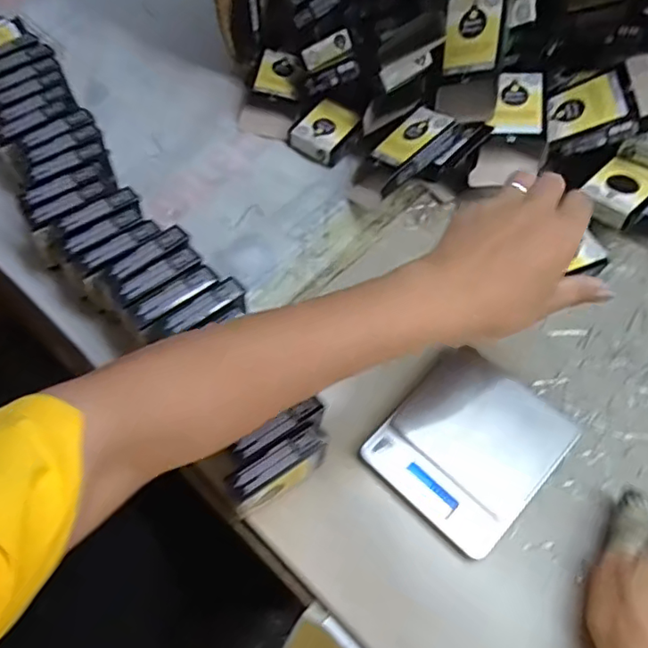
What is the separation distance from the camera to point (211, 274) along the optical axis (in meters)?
0.41

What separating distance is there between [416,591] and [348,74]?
0.45 m

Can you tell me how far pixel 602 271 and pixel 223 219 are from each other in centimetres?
33.5

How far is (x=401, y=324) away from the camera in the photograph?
12.53 inches

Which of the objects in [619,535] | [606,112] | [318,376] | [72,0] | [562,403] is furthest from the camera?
[72,0]

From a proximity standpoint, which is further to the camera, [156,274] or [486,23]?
[486,23]

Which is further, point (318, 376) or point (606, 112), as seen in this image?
point (606, 112)

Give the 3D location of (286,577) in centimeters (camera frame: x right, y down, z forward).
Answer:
(-2.8, 17.3, 37.3)

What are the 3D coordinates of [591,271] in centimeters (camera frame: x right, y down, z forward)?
(22.2, -4.4, 50.5)

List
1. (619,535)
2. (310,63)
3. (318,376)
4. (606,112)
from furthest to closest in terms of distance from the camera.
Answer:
(310,63)
(606,112)
(619,535)
(318,376)

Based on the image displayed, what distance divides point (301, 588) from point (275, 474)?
0.09 m

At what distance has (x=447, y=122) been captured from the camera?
1.617 feet

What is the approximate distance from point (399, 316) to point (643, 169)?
0.34 m

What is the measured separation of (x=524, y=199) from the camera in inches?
14.35

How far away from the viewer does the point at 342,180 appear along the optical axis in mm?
549

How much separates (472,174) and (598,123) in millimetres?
105

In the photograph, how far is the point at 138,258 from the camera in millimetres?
407

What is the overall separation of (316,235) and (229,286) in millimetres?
131

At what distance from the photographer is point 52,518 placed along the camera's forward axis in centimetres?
22.0

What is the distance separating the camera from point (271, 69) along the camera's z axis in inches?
22.86

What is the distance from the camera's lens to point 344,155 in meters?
0.56

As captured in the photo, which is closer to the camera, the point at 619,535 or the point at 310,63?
the point at 619,535

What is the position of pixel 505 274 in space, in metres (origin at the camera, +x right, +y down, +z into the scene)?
(0.101, -0.028, 0.335)
